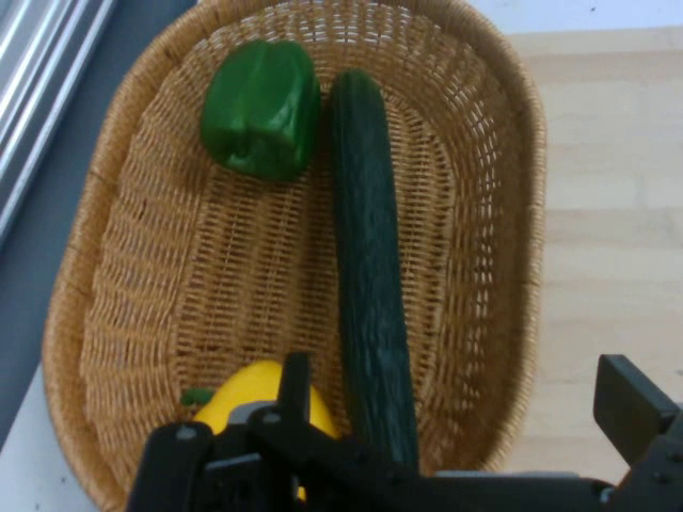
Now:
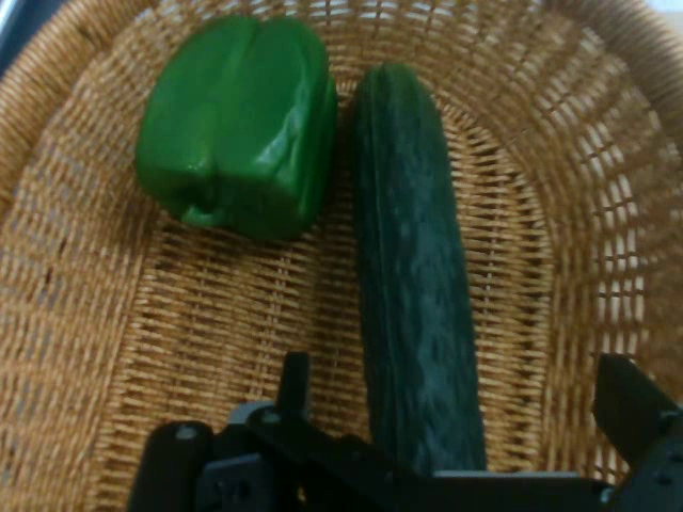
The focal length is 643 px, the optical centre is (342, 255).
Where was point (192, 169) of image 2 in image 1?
[234, 127]
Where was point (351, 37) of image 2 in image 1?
[330, 55]
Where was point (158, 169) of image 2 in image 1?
[214, 129]
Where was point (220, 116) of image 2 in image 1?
[249, 98]
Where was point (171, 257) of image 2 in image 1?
[217, 195]
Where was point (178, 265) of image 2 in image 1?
[222, 199]
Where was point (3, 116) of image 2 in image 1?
[123, 101]
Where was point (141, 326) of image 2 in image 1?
[200, 237]
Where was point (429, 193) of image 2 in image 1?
[372, 139]
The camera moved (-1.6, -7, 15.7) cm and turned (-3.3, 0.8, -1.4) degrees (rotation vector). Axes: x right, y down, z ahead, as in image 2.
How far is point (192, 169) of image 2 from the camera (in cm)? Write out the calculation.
In image 1: (234, 127)
Lens distortion: small
Corrected for the turn = (234, 127) rotated by (3.3, -0.8, 1.4) degrees = (227, 85)
Parallax in y = 85 - 169 = -84 px
Pixels from centre = 85 - 255 = -170 px
Depth = (focal length · move down - pixels from centre · move ahead) / parallax = (643 · (-7) - (-170) · 15.7) / (-84) = (-4501 - (-2669)) / (-84) = -1832 / (-84) = 21.8 cm
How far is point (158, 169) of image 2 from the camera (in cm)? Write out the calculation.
In image 1: (214, 129)
Lens distortion: small
Corrected for the turn = (214, 129) rotated by (3.3, -0.8, 1.4) degrees = (207, 86)
Parallax in y = 86 - 169 = -83 px
Pixels from centre = 86 - 255 = -169 px
Depth = (focal length · move down - pixels from centre · move ahead) / parallax = (643 · (-7) - (-169) · 15.7) / (-83) = (-4501 - (-2653.3)) / (-83) = -1847.7 / (-83) = 22.3 cm
